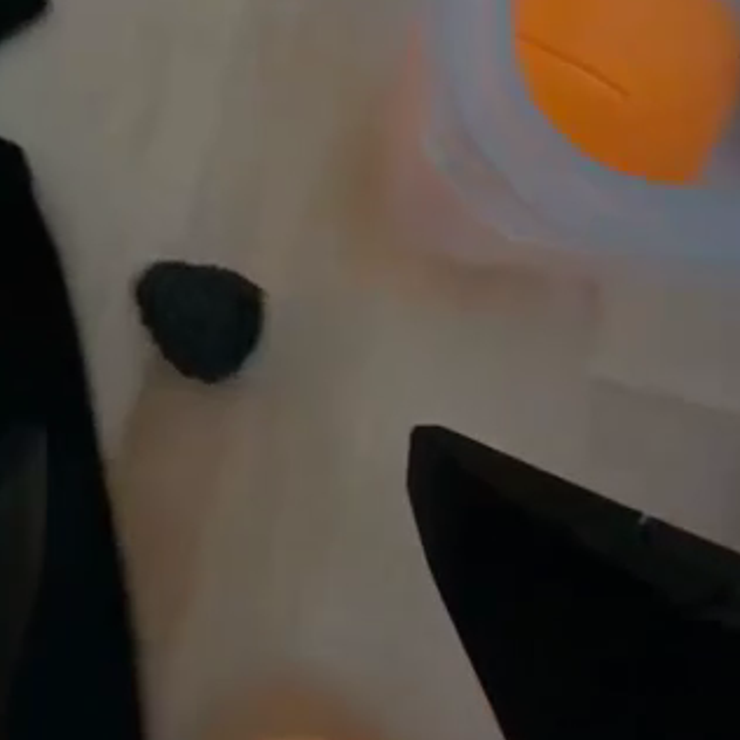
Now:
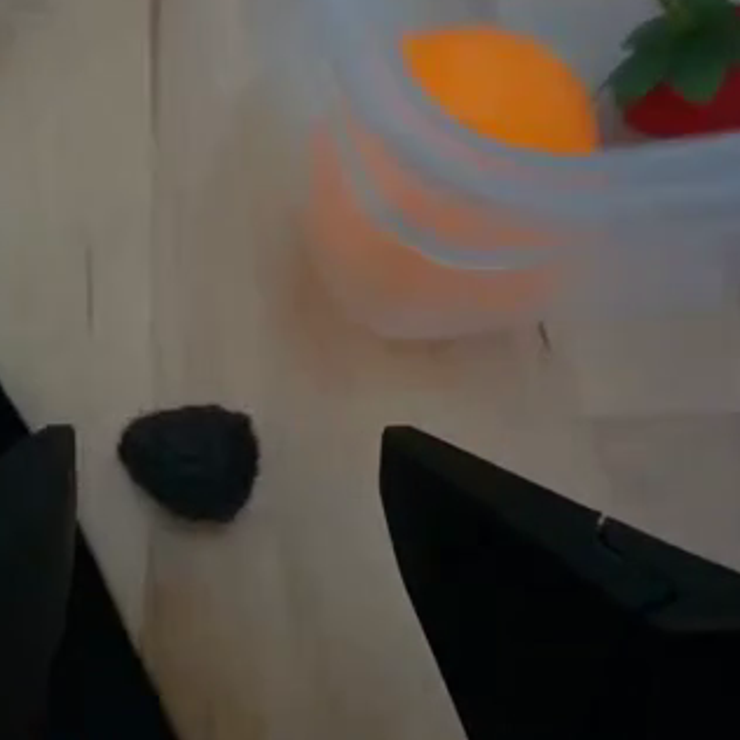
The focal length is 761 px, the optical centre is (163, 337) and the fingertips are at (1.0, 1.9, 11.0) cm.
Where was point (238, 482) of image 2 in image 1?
[235, 351]
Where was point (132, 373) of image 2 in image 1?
[166, 213]
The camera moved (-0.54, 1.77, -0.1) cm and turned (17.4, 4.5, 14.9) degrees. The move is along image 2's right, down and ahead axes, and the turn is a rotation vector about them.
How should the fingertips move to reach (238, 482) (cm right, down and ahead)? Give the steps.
Same point in image 1: (235, 351)
Lens distortion: small
Corrected for the turn = (235, 351) rotated by (-17.4, -4.5, -14.9) degrees = (210, 575)
Disparity in y = 575 - 482 = 93 px
Pixels from centre = 575 - 337 = 238 px
Depth = (focal length * move down - pixels from centre * move ahead) / disparity = (761 * 1.77 - 238 * (-0.1)) / 93 = (1346.97 - (-23.8)) / 93 = 1370.77 / 93 = 14.7 cm
Right of the camera = (x - centre x) * depth / focal length = (238 - 163) * 14.7 / 761 = 1.4 cm
Down from the camera = (y - centre y) * depth / focal length = (482 - 337) * 14.7 / 761 = 2.8 cm
Offset = (right, down, depth) - fingertips = (1.4, 2.8, 14.7) - (1.0, 1.9, 11.0) = (0.4, 0.9, 3.7) cm
Between the fingers? no
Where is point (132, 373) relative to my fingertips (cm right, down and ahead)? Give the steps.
Same point in image 1: (166, 213)
Lens distortion: small
Corrected for the turn = (166, 213) rotated by (-17.4, -4.5, -14.9) degrees = (104, 455)
Disparity in y = 455 - 373 = 82 px
Pixels from centre = 455 - 337 = 118 px
Depth = (focal length * move down - pixels from centre * move ahead) / disparity = (761 * 1.77 - 118 * (-0.1)) / 82 = (1346.97 - (-11.8)) / 82 = 1358.77 / 82 = 16.6 cm
Right of the camera = (x - centre x) * depth / focal length = (132 - 163) * 16.6 / 761 = -0.7 cm
Down from the camera = (y - centre y) * depth / focal length = (373 - 337) * 16.6 / 761 = 0.8 cm
Offset = (right, down, depth) - fingertips = (-0.7, 0.8, 16.6) - (1.0, 1.9, 11.0) = (-1.7, -1.1, 5.6) cm
Between the fingers? no
